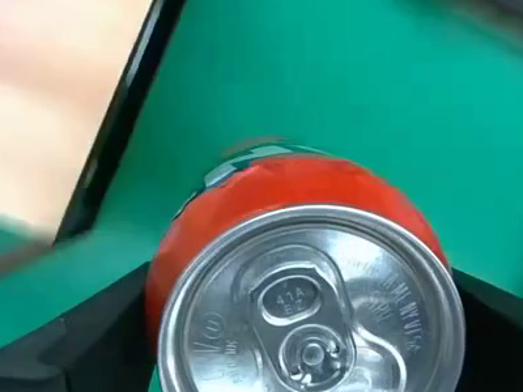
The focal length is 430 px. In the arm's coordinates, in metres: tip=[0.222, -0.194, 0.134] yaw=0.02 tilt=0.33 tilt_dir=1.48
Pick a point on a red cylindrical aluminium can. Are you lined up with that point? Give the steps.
Red cylindrical aluminium can: at (297, 286)
Spot straight below the gripper: (302, 286)
Gap right in the image ~ -0.006 m
Gap up in the image ~ 0.006 m
Image right, in the arm's axes = (cos(yaw), sin(yaw)) = (cos(0.02), sin(0.02)) = (1.000, 0.020)
Image up, in the arm's axes = (-sin(yaw), cos(yaw)) = (-0.020, 1.000)
Move = gap right * image right + gap up * image up = -0.006 * (1.000, 0.020) + 0.006 * (-0.020, 1.000) = (-0.006, 0.006) m
Target = tip + move = (0.222, -0.194) + (-0.006, 0.006) = (0.216, -0.188) m
Length of the move = sqrt((-0.006)**2 + 0.006**2) = 0.008 m
Lined up (within 0.02 m)? 0.008 < 0.02, so yes
